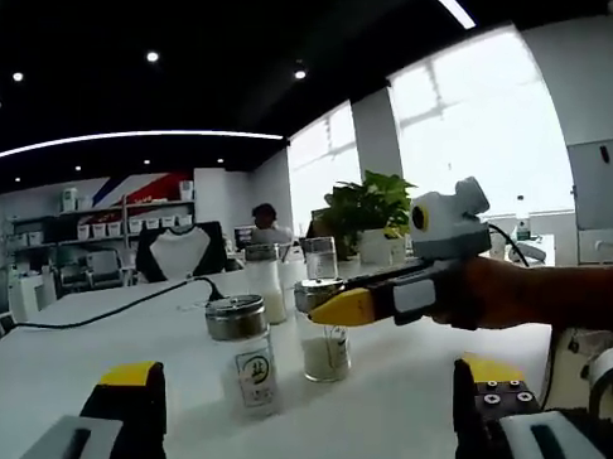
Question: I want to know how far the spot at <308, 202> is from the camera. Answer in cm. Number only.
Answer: 416.8

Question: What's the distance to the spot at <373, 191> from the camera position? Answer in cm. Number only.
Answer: 100.1

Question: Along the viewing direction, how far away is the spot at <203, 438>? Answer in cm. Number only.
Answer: 12.7

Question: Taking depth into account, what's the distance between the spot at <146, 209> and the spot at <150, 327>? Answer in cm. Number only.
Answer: 485.0

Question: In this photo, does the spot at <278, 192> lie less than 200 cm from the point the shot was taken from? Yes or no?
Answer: No

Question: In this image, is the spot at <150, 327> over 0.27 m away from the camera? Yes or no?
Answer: Yes

